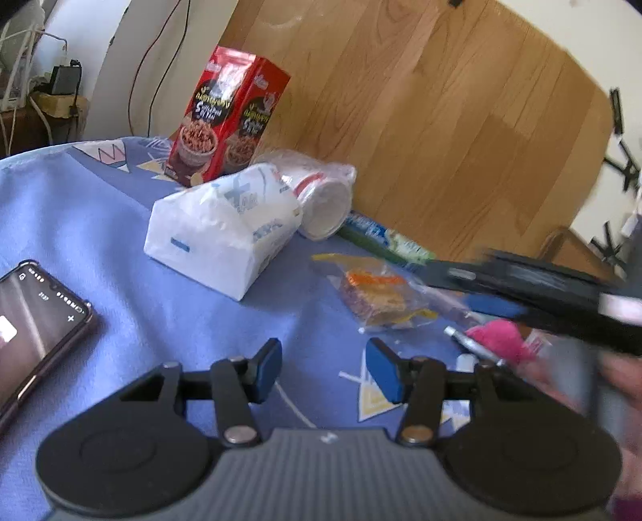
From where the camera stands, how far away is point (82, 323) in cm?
11.2

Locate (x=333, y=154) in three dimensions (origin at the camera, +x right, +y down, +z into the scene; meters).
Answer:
(0.009, -0.204, 0.472)

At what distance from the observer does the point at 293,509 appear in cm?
3.7

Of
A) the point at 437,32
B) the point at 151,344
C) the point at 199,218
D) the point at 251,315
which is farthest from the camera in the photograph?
the point at 437,32

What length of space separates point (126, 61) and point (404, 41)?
1.646 ft

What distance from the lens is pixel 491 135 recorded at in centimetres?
40.6

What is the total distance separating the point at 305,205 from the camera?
0.33 metres

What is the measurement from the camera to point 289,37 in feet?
1.27

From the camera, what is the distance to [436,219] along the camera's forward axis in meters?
0.48

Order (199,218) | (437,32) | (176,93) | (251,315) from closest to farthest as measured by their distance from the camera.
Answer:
(199,218) < (251,315) < (437,32) < (176,93)

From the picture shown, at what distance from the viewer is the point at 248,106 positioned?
302 millimetres

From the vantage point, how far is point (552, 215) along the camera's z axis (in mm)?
436

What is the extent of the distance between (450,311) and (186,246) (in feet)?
0.99

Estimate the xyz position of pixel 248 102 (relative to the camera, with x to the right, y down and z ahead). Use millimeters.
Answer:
(-94, -203, 299)

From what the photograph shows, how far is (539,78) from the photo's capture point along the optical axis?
33.7cm

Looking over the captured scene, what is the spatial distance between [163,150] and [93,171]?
0.16 m

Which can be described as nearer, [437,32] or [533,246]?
[437,32]

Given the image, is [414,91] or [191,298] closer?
[191,298]

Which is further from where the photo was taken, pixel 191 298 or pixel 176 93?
pixel 176 93

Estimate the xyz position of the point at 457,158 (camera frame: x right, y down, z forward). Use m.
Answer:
(0.214, -0.194, 0.437)

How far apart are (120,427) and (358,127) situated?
0.49m

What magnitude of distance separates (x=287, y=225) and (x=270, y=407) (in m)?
0.16

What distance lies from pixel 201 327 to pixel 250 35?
1.687 ft
